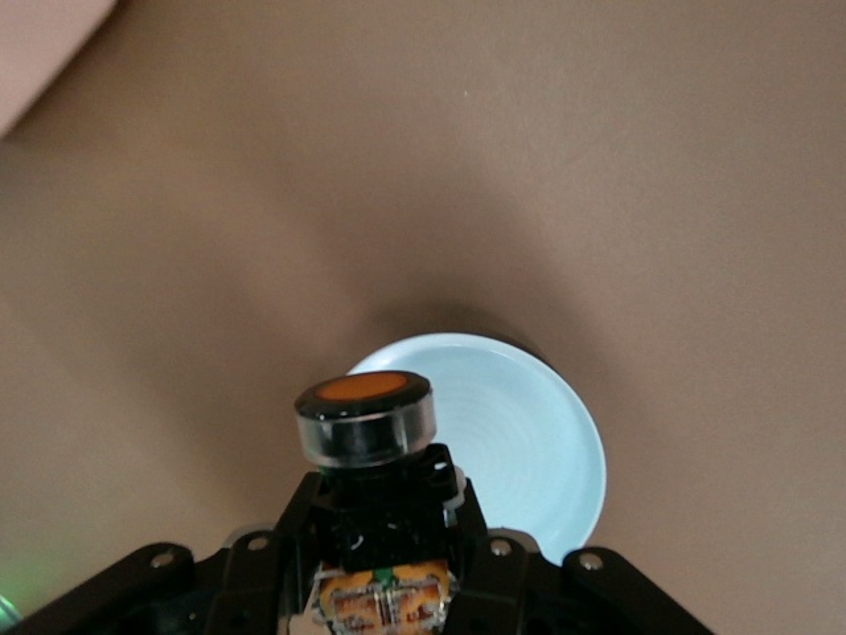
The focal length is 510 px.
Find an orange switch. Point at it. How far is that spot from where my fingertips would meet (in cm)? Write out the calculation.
Where the fingertips would meet: at (392, 506), depth ≈ 16.4 cm
Orange switch: at (366, 417), depth ≈ 12.7 cm
Ahead = object depth - fingertip depth = 12.7 - 16.4 = -3.7 cm
Right of the fingertips ≈ -0.4 cm
Down from the fingertips ≈ -3.5 cm
Straight-line distance = √(ahead² + right² + down²) = √((-3.7)² + (-0.4)² + (-3.5)²) = 5.1 cm
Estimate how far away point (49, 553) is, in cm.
43.4
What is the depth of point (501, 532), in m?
0.12
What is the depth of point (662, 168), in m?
0.28
